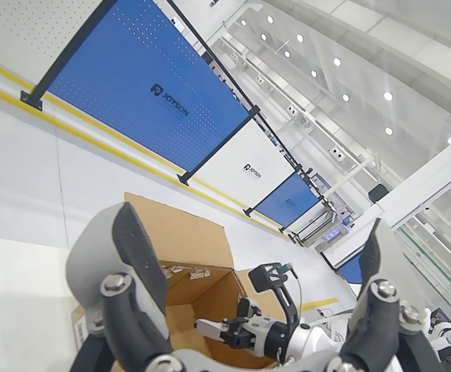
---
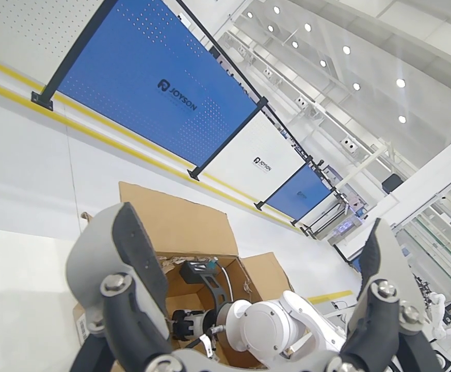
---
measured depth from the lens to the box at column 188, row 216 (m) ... 0.52
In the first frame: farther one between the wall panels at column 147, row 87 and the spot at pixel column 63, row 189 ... wall panels at column 147, row 87
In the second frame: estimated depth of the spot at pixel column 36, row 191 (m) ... 1.30
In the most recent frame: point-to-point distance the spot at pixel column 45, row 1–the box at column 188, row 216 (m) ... 1.81
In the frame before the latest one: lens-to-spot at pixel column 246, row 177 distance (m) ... 3.39
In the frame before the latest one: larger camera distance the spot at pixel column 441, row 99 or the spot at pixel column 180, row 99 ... spot at pixel column 441, row 99
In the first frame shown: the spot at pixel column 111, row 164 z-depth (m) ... 2.08
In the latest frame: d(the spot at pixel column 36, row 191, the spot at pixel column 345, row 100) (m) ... 9.43
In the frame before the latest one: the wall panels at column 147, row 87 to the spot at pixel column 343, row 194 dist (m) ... 7.28
